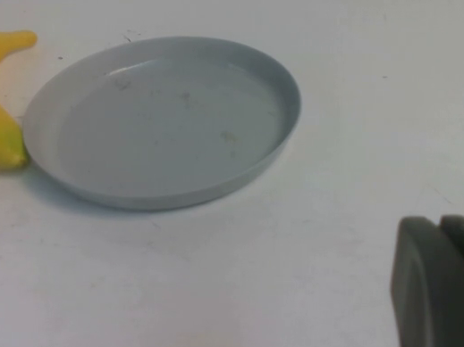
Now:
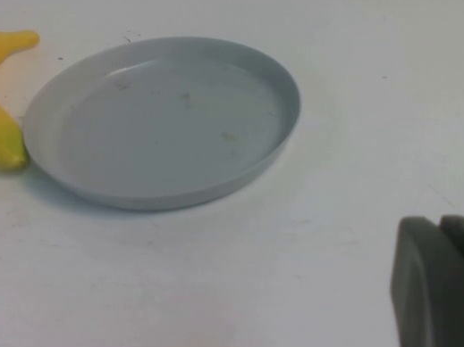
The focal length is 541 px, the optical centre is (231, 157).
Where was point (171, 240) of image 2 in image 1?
[172, 239]
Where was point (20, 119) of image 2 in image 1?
[19, 118]
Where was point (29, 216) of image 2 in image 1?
[29, 215]
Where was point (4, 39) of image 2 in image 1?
[3, 39]
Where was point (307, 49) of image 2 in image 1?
[306, 49]
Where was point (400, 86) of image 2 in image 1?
[400, 86]
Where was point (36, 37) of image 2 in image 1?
[33, 37]
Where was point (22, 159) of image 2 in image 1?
[23, 158]
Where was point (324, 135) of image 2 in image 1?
[324, 134]
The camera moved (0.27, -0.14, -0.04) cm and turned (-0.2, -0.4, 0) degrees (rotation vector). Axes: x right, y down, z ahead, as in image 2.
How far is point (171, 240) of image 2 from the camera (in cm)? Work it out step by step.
Same point in image 1: (172, 239)
Lens distortion: small
Without the rotation = (172, 239) rotated by (0.2, 0.4, 0) degrees = (176, 237)
Disparity in x = 176 − 171 = 5 px, too small to triangulate
Depth by eye ≈ 31.5 cm
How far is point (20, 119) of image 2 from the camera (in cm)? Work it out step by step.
Same point in image 1: (19, 118)
Lens distortion: small
Without the rotation = (19, 118) rotated by (0.2, 0.4, 0) degrees = (23, 116)
Disparity in x = 23 − 20 = 3 px, too small to triangulate
Depth by eye ≈ 41.2 cm
